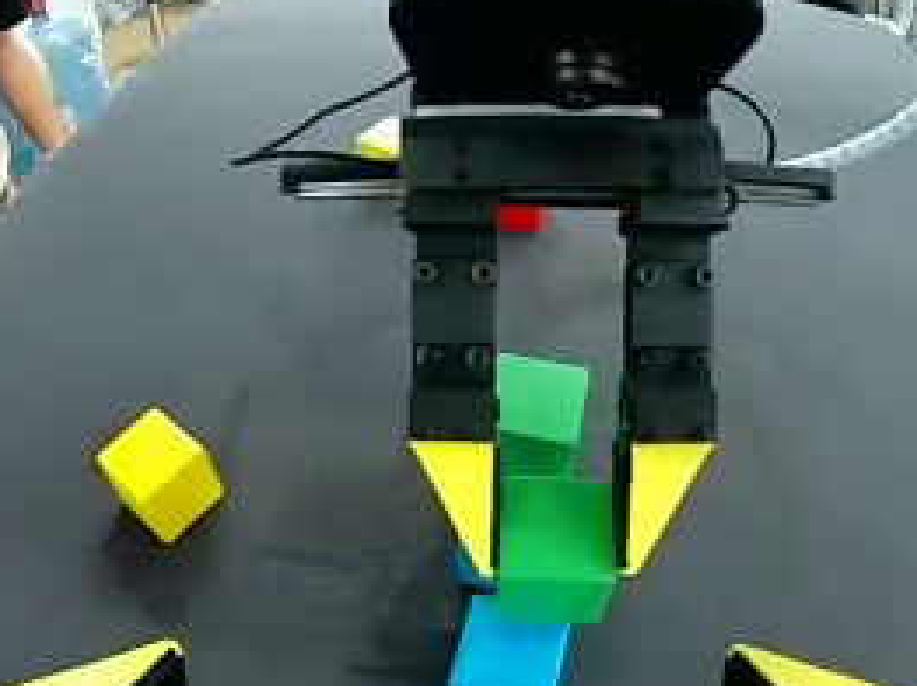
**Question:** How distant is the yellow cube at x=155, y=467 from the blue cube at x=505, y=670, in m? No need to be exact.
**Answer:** 0.14m

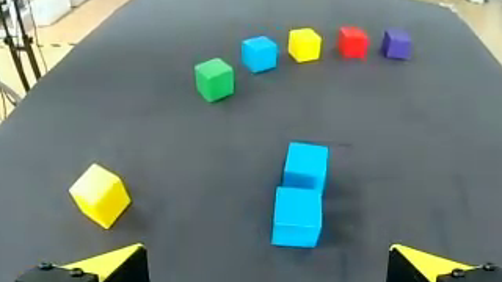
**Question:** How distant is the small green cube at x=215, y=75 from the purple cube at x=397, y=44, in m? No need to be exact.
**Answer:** 0.25m

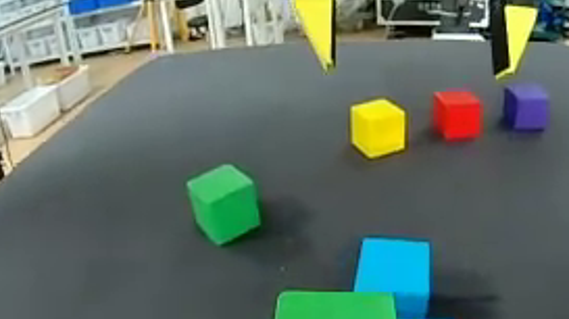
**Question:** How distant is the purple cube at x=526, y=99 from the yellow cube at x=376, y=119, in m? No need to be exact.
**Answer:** 0.13m

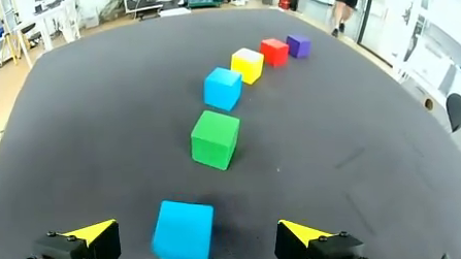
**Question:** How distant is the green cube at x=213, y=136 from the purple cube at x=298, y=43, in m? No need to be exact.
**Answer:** 0.25m

